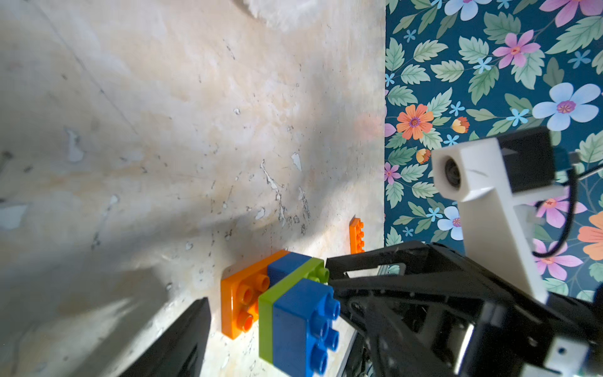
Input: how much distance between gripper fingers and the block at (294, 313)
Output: Approx. 0.6 centimeters
